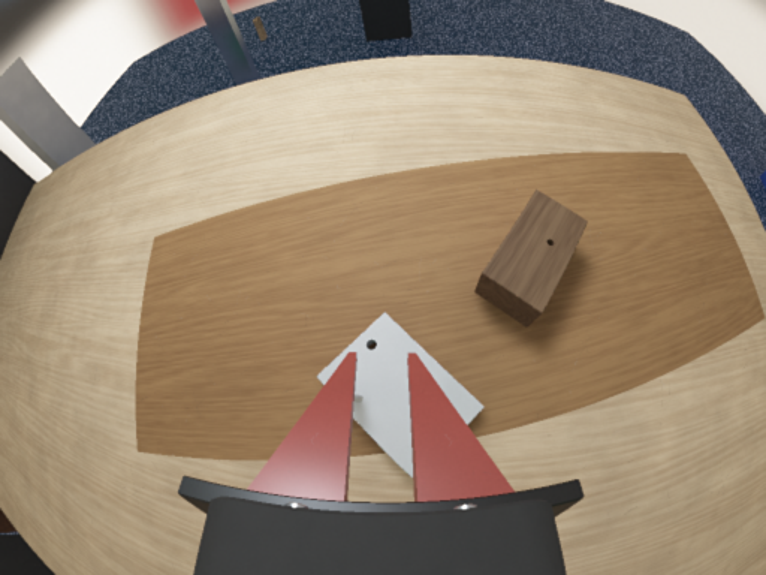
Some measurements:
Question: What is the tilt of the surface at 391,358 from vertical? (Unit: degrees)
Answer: 90

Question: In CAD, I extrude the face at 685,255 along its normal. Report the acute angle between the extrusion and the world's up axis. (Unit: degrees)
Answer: 0

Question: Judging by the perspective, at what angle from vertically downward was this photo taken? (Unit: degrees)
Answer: 23

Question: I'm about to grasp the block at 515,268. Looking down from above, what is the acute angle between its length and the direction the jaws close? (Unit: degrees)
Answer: 52

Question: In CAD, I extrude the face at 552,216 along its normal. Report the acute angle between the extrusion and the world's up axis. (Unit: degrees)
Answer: 0

